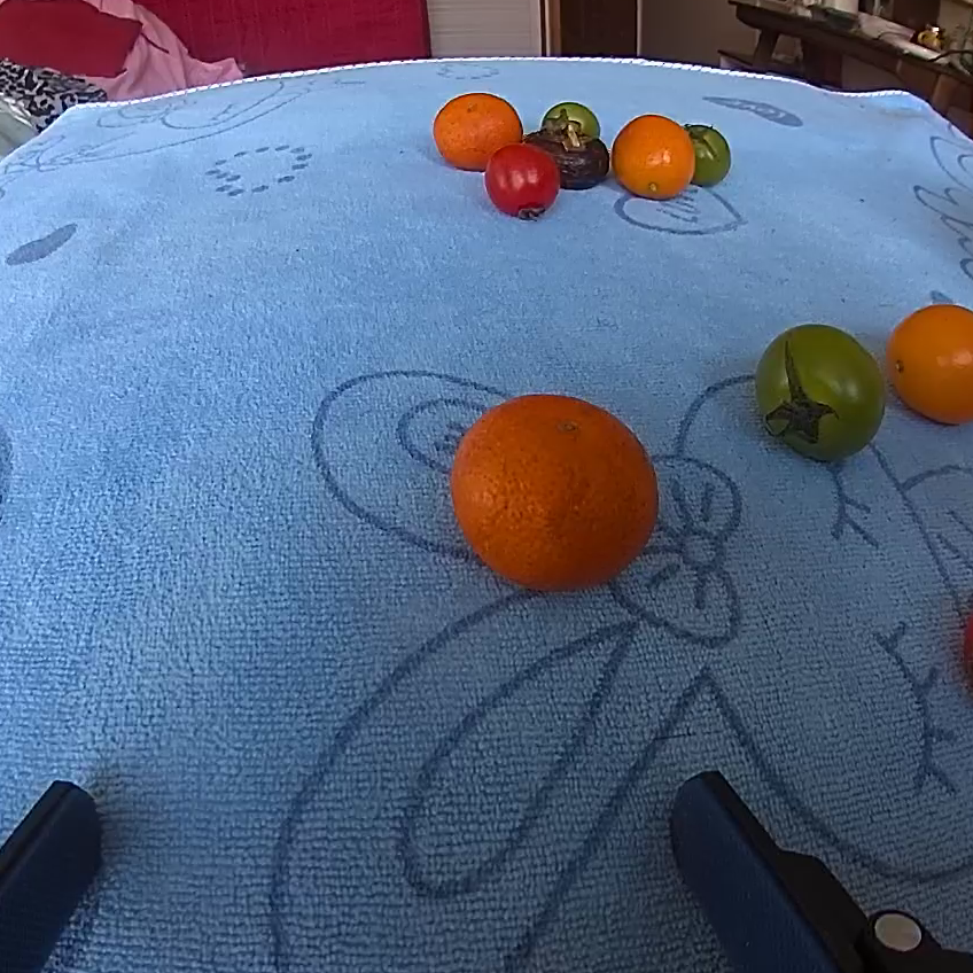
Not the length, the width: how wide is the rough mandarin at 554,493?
About 3.9cm.
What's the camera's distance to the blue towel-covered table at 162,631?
About 13.6cm.
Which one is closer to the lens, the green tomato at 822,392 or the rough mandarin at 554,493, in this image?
The rough mandarin.
